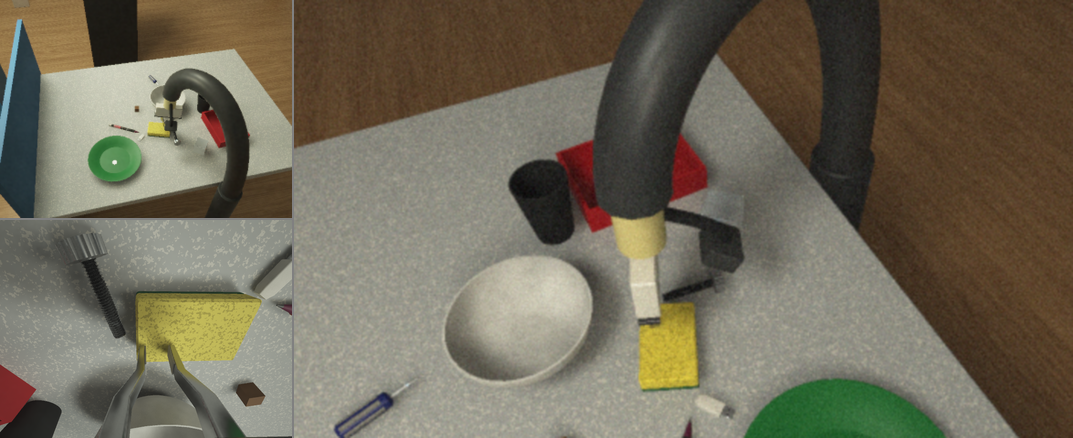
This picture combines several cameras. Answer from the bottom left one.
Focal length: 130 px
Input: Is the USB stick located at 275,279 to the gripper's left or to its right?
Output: right
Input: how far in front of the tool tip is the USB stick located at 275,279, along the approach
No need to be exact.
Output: approx. 2 centimeters
